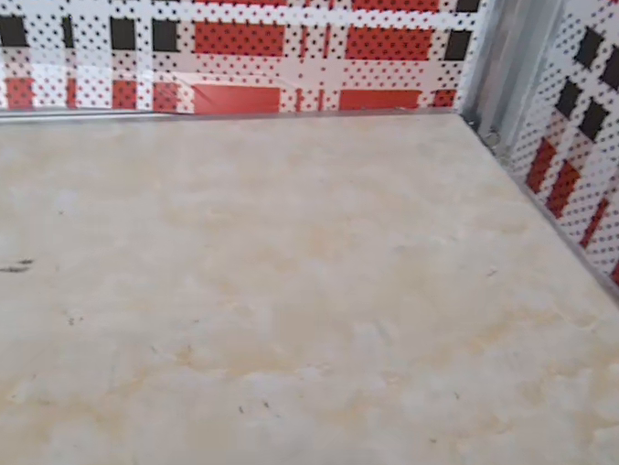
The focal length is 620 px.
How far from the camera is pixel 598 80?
0.45 metres

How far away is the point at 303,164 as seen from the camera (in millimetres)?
426

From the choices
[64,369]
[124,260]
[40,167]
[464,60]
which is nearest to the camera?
[64,369]

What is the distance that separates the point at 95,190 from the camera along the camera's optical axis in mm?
380

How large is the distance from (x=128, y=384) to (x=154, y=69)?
27.6 cm

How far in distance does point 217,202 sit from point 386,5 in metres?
0.21

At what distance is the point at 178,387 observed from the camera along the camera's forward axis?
261mm

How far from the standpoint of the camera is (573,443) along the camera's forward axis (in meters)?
0.27

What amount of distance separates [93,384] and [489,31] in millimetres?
399

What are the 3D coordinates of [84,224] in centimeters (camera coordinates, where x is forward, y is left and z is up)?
(34.9, 13.4, 0.4)

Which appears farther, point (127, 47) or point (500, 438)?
point (127, 47)

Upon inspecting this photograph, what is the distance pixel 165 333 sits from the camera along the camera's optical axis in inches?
11.25

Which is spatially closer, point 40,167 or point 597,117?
point 40,167

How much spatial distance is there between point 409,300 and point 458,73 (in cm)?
26.2

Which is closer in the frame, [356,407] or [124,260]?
[356,407]

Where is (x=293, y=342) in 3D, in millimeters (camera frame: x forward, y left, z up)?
(292, 10, -50)

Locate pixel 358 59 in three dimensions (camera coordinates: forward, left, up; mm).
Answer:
(502, -33, 123)

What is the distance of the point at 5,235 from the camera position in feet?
1.09

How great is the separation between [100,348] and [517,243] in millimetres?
240

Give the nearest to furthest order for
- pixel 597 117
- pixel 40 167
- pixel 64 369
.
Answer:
1. pixel 64 369
2. pixel 40 167
3. pixel 597 117

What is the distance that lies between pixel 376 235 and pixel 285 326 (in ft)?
0.30

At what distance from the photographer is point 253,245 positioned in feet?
1.14

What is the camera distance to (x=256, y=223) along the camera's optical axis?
0.37 meters
